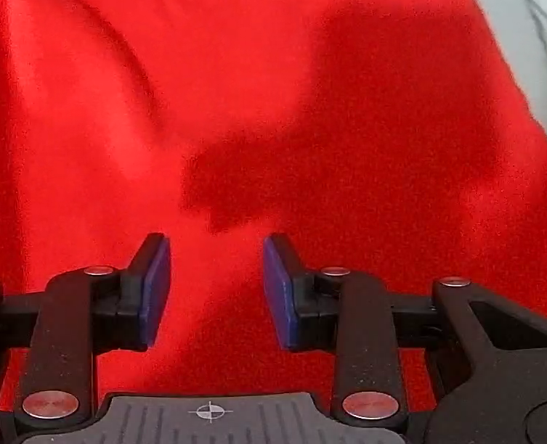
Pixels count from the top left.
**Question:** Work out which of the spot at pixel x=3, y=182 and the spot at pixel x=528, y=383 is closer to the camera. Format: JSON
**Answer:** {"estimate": "spot at pixel x=528, y=383"}

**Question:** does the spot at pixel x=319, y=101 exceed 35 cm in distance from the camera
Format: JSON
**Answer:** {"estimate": false}

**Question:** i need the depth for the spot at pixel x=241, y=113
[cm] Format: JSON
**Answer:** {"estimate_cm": 24.2}

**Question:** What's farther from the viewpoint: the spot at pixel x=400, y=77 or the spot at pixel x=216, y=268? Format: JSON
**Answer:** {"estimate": "spot at pixel x=400, y=77"}

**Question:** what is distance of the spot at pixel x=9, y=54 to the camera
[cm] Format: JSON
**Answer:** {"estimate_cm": 23.0}

